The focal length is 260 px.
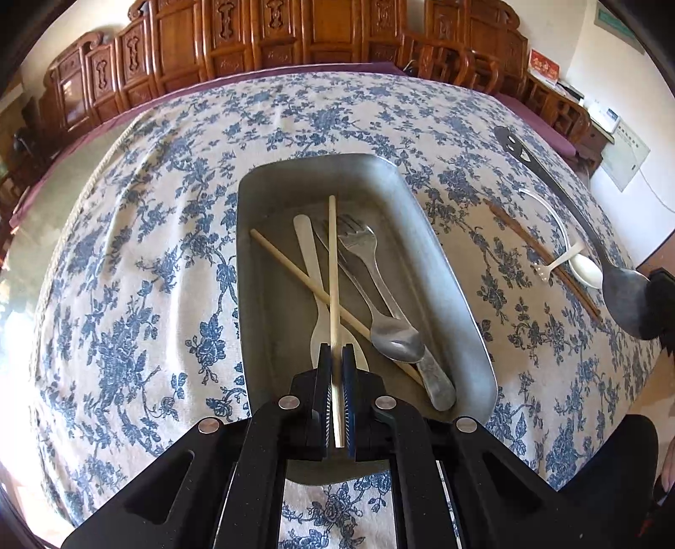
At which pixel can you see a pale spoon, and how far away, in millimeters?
(310, 258), 191 millimeters

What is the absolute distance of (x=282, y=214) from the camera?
218 mm

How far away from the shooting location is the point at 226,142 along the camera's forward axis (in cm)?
28.7

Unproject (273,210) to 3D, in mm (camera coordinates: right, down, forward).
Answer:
(-55, -67, 213)

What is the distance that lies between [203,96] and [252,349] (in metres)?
0.583

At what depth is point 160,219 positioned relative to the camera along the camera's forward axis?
221 mm

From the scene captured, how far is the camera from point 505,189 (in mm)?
271

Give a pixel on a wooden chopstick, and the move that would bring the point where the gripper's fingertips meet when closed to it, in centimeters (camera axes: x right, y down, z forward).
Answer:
[287, 264], offset (-3.5, -5.1, 5.1)

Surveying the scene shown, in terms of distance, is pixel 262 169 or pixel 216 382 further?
pixel 262 169

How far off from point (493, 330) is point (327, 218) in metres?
0.169

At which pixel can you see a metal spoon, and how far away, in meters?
[397, 338], 0.148 meters

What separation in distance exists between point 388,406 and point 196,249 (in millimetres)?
202

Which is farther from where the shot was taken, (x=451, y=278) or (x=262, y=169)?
(x=262, y=169)

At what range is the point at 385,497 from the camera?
0.123m

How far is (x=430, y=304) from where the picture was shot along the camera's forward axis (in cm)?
17.3

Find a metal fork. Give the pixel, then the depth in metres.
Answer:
(359, 241), 0.190 metres

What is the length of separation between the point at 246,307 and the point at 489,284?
0.195 metres

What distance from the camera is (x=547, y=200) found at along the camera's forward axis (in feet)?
0.906

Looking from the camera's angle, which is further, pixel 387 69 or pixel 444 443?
pixel 387 69

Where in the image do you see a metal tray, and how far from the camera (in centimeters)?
(419, 246), 17.5 centimeters

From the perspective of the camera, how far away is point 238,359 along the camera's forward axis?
0.535ft

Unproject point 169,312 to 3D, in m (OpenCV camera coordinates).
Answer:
(-0.134, 0.020, 0.175)
